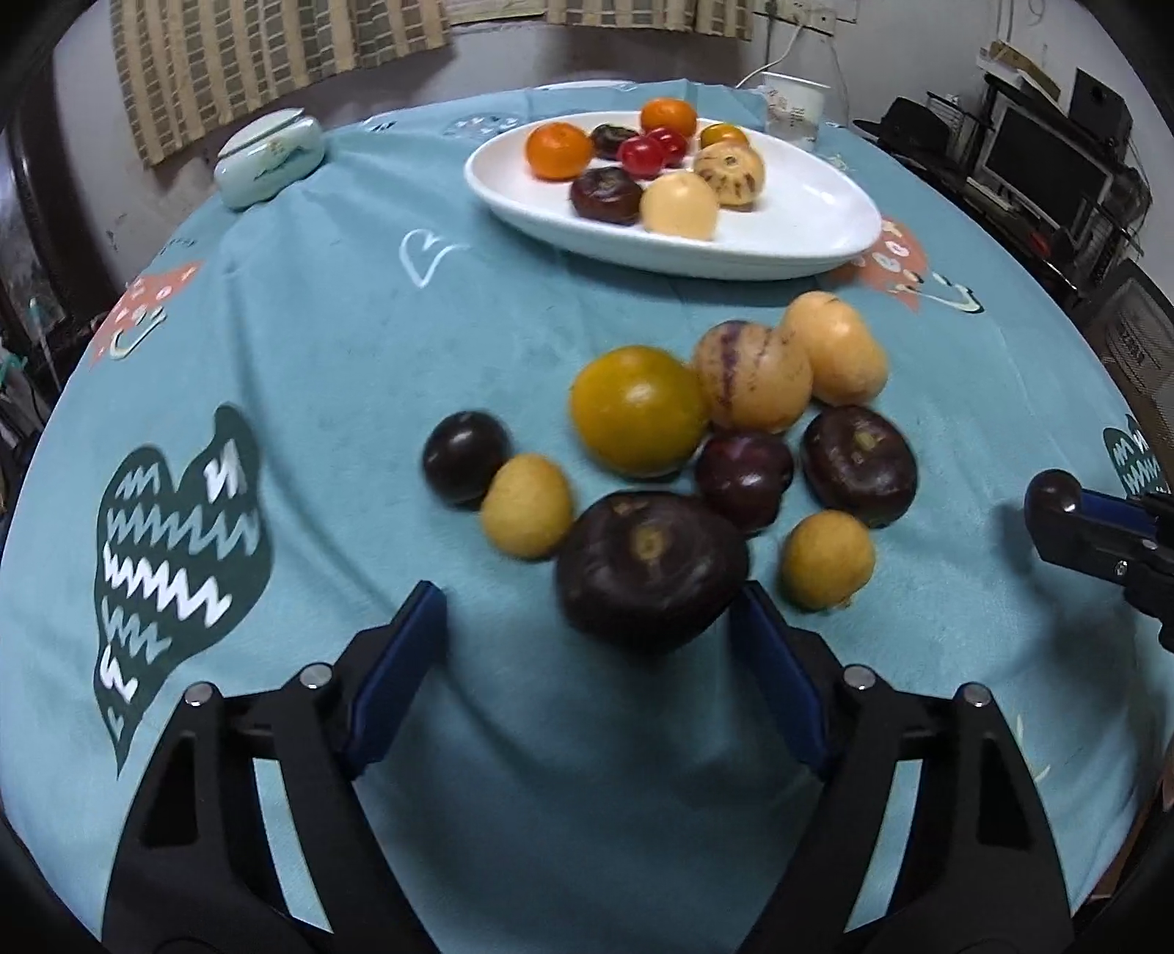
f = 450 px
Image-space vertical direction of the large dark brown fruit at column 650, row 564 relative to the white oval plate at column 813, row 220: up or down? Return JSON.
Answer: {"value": "down"}
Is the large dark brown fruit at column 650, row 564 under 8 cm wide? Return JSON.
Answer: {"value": true}
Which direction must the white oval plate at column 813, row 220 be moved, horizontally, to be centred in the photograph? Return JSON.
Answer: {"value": "left"}
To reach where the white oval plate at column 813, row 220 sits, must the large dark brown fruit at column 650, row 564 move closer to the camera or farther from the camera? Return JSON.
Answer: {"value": "farther"}
